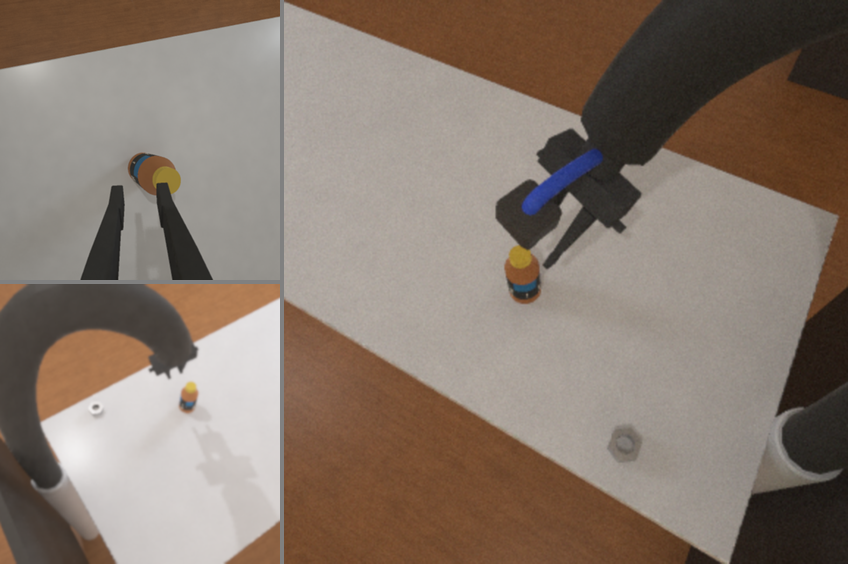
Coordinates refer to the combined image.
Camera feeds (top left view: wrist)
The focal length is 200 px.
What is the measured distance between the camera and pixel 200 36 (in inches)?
13.67

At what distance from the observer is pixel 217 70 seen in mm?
358

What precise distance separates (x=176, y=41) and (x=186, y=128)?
14.7cm

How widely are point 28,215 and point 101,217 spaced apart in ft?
0.33

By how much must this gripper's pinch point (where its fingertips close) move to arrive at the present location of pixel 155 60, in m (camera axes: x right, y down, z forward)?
(0.024, -0.170, 0.178)

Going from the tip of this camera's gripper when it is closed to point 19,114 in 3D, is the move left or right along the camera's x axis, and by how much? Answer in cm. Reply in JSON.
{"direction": "left", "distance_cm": 16.6}

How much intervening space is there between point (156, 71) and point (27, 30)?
83.9cm

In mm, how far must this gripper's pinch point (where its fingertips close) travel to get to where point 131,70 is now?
225

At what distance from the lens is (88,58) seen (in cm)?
29.7

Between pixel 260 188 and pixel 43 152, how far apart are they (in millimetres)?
392

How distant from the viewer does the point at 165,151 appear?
1.091 ft

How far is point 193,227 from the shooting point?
1.144 feet

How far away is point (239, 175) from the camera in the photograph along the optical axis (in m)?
0.37

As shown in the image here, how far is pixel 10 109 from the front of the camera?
270mm

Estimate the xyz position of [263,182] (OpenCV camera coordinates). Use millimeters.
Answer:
(240, 82, 389)

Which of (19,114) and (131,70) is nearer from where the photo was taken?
(19,114)

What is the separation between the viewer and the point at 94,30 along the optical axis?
946 mm

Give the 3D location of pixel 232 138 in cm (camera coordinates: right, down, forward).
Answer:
(17.0, -0.3, 36.8)

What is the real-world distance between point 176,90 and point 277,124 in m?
0.23

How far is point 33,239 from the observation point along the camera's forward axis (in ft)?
0.92

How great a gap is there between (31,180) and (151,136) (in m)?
0.19

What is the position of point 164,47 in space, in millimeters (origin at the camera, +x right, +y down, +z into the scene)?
(40, -153, 330)
